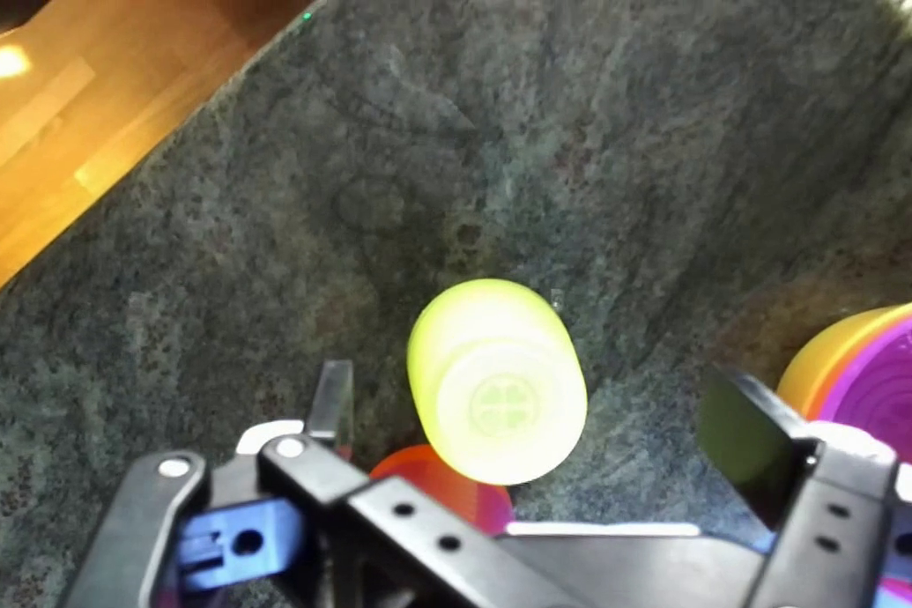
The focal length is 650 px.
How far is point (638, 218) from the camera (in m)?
0.289
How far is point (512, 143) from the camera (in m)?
0.288
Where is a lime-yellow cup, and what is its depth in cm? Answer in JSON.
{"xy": [497, 381], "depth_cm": 21.8}
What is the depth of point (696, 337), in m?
0.295
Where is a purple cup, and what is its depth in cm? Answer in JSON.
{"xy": [896, 390], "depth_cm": 27.5}
